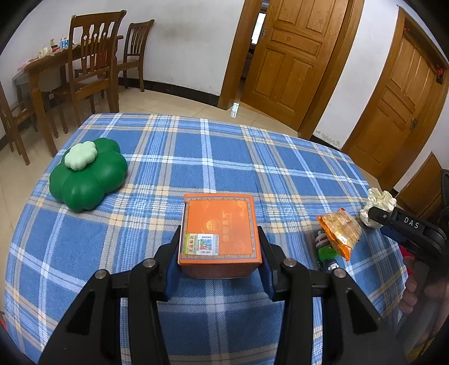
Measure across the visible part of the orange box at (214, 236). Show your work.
Real span ≈ 4.2 cm
Opposite edges: (181, 236), (258, 236)
Span in pixels = 258 − 181 = 77 px
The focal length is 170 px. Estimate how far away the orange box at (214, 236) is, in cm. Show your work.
Distance from the camera = focal length × real span / span in pixels = 170 × 4.2 / 77 = 9.3 cm
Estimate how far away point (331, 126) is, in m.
1.347
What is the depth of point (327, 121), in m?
1.333
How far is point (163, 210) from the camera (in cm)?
15.0
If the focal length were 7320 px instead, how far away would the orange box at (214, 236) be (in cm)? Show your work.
Distance from the camera = focal length × real span / span in pixels = 7320 × 4.2 / 77 = 399.3 cm
